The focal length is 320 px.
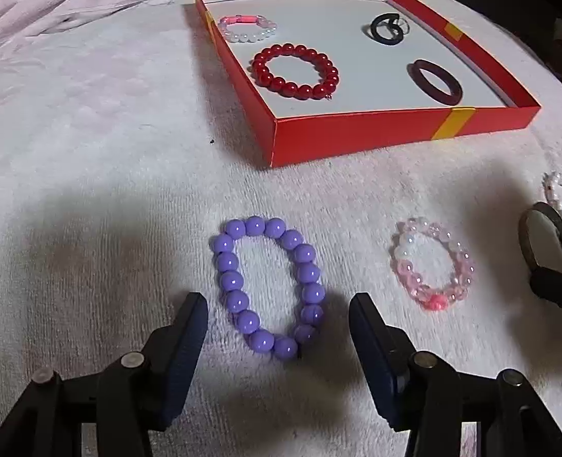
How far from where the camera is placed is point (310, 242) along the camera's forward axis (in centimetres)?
14.2

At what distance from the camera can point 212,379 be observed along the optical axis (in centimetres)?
10.8

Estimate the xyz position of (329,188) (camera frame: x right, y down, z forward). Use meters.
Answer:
(0.025, -0.021, 0.159)

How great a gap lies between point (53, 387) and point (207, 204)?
106 mm

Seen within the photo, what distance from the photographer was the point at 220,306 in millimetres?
123

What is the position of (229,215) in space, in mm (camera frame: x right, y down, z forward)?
(-24, -6, 145)

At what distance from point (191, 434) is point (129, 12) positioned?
1.396 feet

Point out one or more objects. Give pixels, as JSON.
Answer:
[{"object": "purple bracelet", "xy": [269, 286]}]

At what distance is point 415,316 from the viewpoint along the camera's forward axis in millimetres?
129

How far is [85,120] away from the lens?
0.17 meters

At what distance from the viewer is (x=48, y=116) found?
169mm

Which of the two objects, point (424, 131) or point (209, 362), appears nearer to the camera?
point (209, 362)

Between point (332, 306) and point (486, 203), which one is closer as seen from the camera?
point (332, 306)

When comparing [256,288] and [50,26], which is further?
[50,26]

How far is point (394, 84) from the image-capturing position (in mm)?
208

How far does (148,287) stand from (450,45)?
369 millimetres

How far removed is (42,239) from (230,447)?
0.428ft

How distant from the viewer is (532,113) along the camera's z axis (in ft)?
0.66
